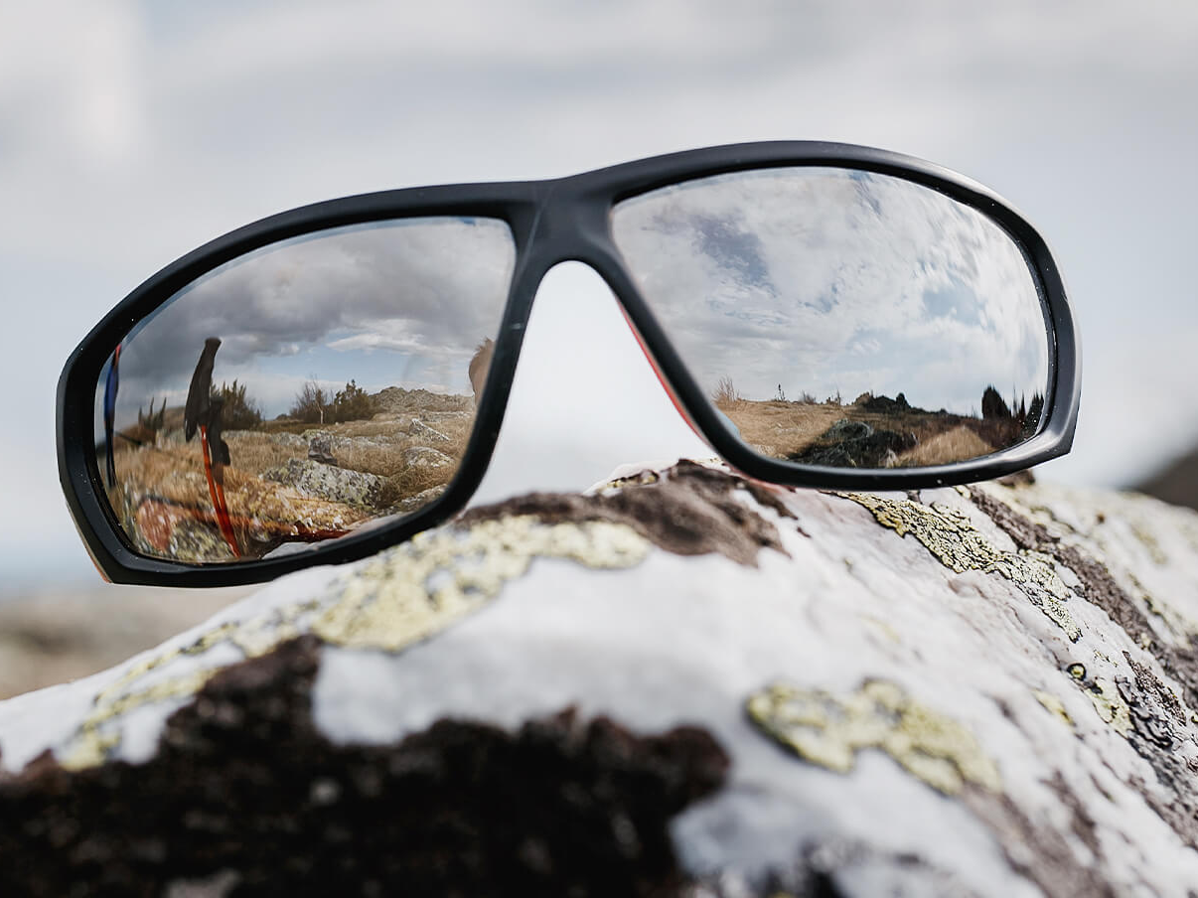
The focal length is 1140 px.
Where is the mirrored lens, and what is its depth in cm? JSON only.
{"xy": [844, 316], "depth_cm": 15.6}
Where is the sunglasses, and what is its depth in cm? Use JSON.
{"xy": [434, 326], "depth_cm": 15.9}
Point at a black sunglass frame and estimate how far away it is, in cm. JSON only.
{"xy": [546, 245], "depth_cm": 15.1}
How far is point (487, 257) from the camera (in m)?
0.15
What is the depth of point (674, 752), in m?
0.09
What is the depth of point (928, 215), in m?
0.16
